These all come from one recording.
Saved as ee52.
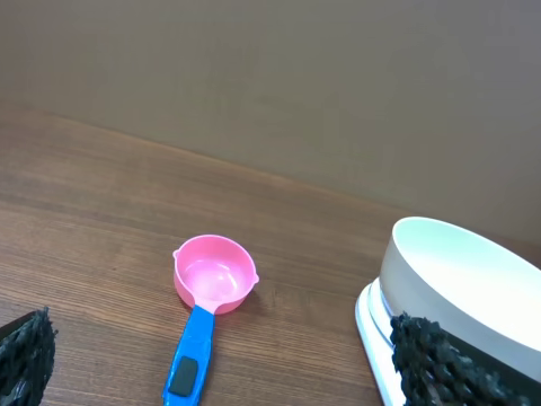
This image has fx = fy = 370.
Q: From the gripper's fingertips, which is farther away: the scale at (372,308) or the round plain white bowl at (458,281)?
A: the round plain white bowl
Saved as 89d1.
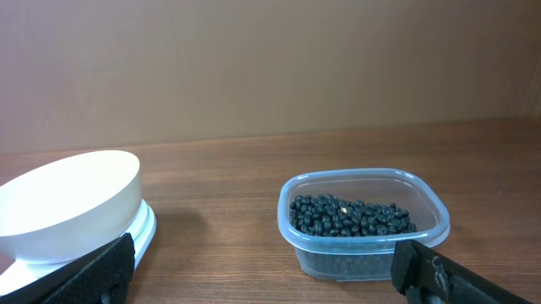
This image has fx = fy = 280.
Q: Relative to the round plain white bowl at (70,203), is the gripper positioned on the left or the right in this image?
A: right
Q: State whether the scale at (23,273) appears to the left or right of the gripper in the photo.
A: left
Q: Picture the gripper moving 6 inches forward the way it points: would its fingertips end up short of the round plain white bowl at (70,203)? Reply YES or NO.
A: YES
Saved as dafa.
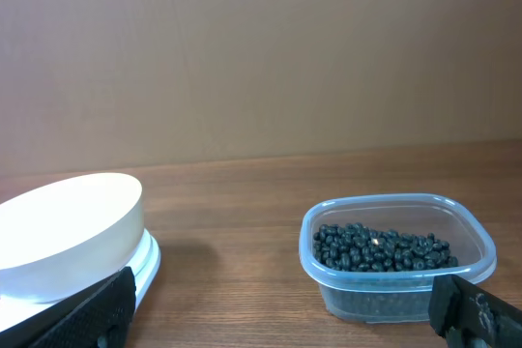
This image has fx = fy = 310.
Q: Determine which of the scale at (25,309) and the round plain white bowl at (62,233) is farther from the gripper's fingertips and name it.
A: the round plain white bowl
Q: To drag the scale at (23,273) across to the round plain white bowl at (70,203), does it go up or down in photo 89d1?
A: up
